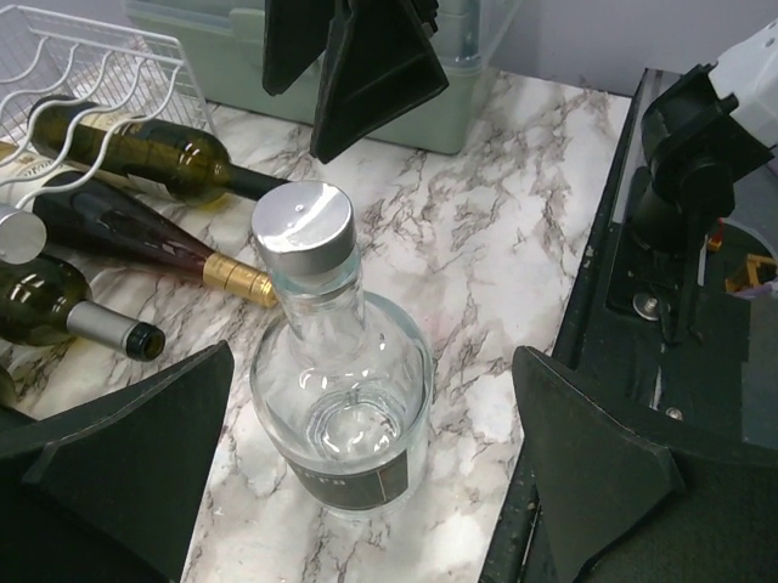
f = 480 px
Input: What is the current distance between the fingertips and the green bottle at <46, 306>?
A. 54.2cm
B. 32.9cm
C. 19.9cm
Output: B
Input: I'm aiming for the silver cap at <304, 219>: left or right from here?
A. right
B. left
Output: B
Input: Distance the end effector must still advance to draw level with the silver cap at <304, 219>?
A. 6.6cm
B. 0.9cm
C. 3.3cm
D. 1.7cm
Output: C
